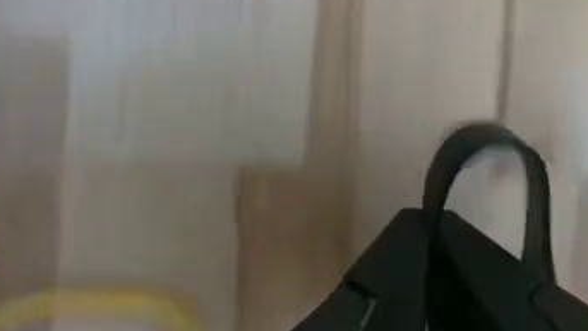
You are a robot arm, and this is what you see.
**From pixel x=504, y=134, how far is pixel x=263, y=38? Measure in millimeters. Return JSON.**
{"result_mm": 59}

**Which is the closer of the two, pixel x=381, y=184 or pixel x=546, y=304? Return JSON.**
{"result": "pixel x=546, y=304"}

**What distance separates pixel x=235, y=172 from the camera? Measure in millimeters. Return JSON.**
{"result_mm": 113}

